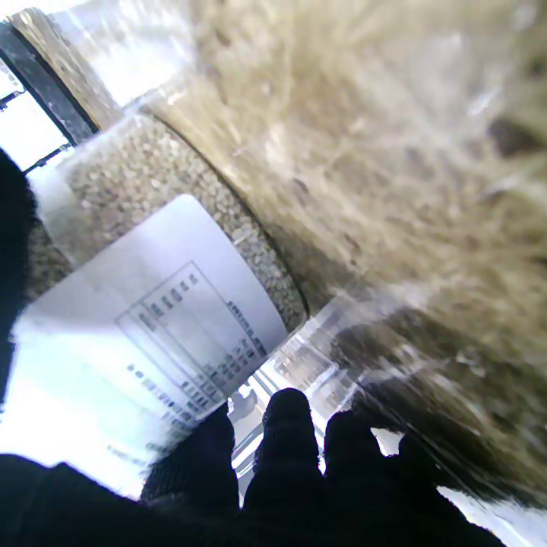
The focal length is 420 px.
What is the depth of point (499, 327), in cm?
5.1
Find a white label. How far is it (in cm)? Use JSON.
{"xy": [144, 339], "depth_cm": 8.0}
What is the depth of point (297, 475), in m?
0.09
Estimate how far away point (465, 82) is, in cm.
3.3
